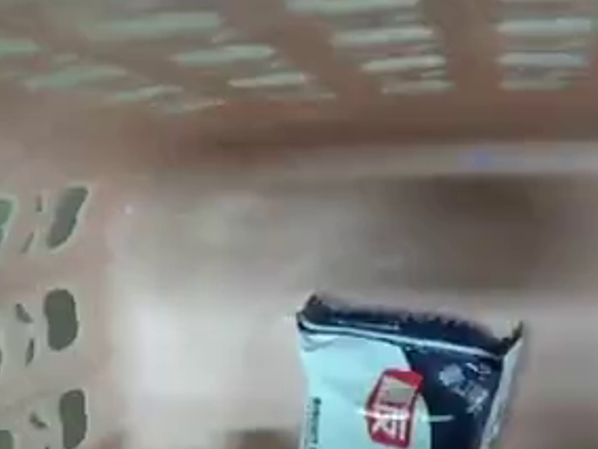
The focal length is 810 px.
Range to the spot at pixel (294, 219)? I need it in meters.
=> Approximately 0.186 meters
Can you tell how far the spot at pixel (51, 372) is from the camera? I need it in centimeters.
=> Approximately 17.6 centimeters
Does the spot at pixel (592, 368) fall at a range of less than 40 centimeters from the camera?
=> Yes
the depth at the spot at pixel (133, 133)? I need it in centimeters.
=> Approximately 17.2 centimeters
